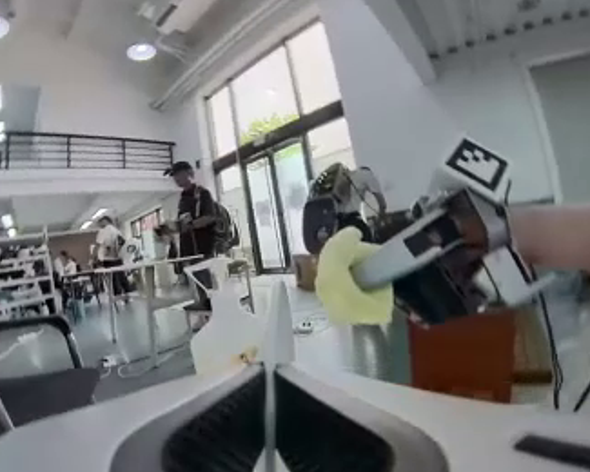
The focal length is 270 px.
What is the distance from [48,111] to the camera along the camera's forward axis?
3.81 m

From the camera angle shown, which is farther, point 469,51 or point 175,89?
point 175,89

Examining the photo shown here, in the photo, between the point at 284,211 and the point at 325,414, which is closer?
the point at 325,414

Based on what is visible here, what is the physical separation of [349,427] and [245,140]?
5.59 meters

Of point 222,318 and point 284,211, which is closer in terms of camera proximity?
point 222,318

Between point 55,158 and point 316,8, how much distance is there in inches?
216.60

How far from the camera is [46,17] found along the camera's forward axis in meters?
2.99

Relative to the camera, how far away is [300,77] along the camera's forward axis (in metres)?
4.34

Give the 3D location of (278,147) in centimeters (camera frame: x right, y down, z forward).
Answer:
(-27.8, -158.3, 478.3)

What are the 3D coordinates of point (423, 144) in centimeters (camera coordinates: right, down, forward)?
(161.4, -112.7, 320.2)

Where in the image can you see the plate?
(267, 329)

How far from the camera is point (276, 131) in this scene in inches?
185.93

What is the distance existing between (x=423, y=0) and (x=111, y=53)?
6066 millimetres

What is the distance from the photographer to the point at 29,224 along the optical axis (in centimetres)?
386.2

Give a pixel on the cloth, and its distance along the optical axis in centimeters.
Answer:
(345, 285), 22.4 centimeters

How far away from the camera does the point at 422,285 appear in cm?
24.8

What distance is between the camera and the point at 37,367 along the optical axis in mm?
1661

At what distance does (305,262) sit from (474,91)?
305.5 cm

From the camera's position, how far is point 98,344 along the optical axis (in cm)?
222.3
